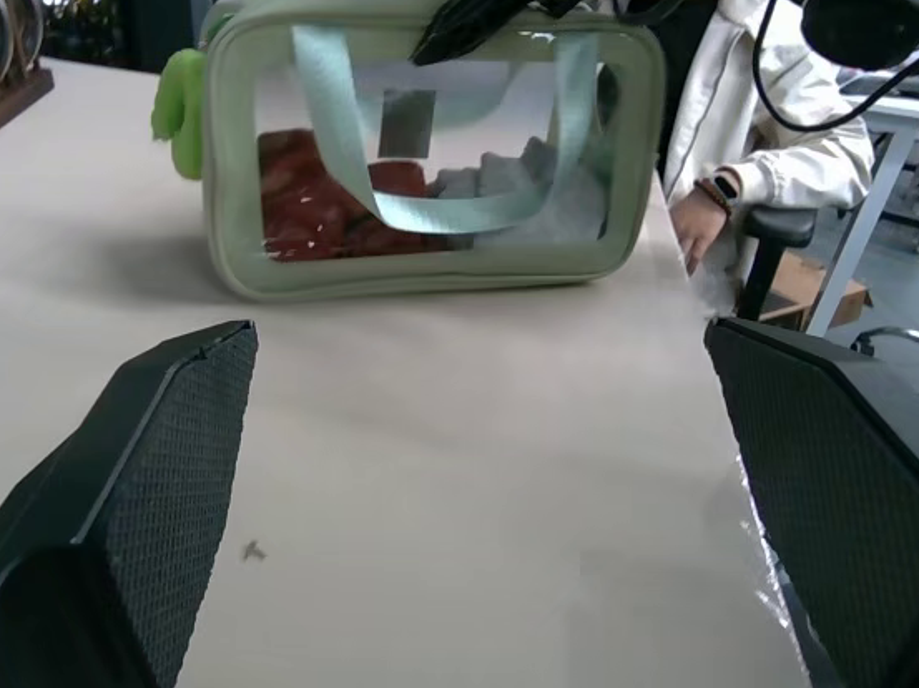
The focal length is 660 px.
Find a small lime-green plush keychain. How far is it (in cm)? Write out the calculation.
Location: (183, 110)
Edge pixels: (175, 168), (179, 51)
Apparent span = √((179 - 175)² + (168 - 51)²) = 117 px
Actual span ≈ 6.2 cm
Depth = focal length · actual span / apparent span = 660 · 6.2 / 117 = 35.0 cm
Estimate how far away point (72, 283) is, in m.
0.362
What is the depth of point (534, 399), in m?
0.310
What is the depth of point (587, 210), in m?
0.379
